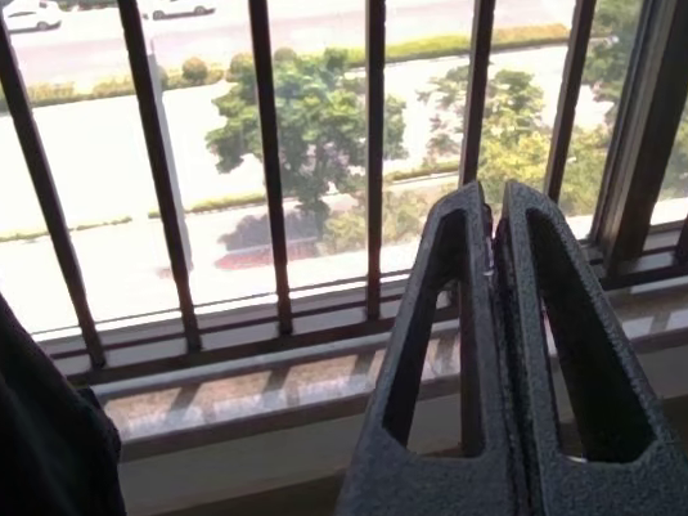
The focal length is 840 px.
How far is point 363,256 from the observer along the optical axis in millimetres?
1179

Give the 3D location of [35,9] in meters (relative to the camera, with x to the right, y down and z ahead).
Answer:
(-0.308, -0.250, 0.865)

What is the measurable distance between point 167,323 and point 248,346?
11.9 cm

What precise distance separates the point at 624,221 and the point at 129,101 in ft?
2.19

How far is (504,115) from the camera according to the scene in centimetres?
106.1

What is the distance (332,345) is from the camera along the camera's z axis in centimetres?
121.0

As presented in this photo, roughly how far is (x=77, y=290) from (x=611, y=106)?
0.73m

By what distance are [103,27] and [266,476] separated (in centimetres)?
64.4

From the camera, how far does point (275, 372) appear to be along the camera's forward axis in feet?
3.91

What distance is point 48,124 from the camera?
0.95 metres

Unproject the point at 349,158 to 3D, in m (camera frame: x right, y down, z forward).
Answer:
(0.009, -0.126, 1.071)

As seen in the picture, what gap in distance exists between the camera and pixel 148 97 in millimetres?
952

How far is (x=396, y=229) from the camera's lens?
1152 mm

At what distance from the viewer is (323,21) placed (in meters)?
0.94
